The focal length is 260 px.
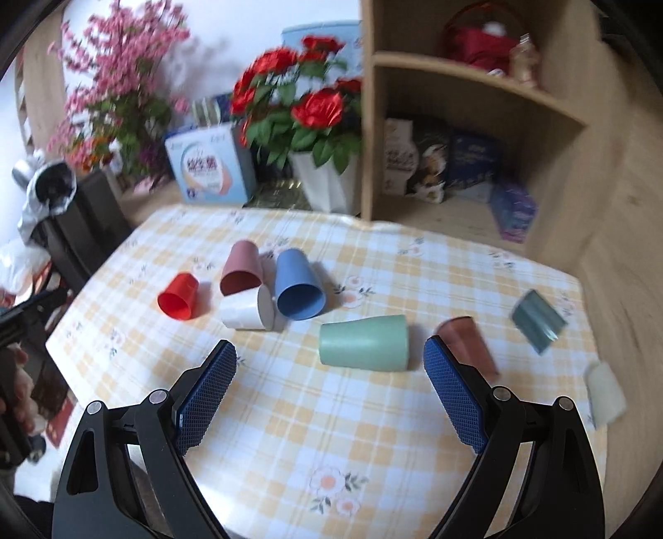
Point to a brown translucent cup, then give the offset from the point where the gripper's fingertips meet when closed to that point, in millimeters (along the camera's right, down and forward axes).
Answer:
(468, 341), offset (171, 44, 142)

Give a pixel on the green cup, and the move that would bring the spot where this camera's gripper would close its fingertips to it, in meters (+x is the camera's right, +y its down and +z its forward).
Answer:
(365, 341), offset (0.043, 0.040, 0.158)

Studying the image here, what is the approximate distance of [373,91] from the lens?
13.27 inches

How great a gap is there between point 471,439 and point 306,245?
0.469 m

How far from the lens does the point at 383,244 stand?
0.493 metres

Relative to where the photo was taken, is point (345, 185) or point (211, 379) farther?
point (345, 185)

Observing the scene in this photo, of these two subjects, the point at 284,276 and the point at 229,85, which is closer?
the point at 284,276

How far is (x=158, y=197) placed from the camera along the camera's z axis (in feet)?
2.779

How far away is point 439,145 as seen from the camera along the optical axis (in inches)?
21.33

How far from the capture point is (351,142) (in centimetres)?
38.9

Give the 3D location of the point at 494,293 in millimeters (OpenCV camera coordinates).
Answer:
(306, 32, 397)

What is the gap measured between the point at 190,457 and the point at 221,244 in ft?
1.401

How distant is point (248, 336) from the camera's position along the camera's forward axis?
1.205ft

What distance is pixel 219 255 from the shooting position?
50.3 cm

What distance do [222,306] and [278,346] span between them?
10.0cm

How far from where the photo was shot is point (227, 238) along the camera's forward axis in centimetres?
54.4

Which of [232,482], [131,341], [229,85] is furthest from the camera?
[229,85]

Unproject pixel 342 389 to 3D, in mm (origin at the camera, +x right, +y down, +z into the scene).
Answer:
(19, 145, 304)

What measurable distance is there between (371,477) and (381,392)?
0.113 metres
